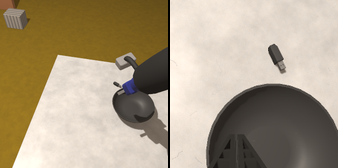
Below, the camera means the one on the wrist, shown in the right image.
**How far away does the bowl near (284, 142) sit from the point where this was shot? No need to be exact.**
0.28 m

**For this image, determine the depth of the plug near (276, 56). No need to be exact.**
0.30 m

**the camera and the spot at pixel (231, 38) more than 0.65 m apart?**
no

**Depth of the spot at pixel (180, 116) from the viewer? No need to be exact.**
0.26 m

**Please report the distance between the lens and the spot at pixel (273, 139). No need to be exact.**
0.28 m

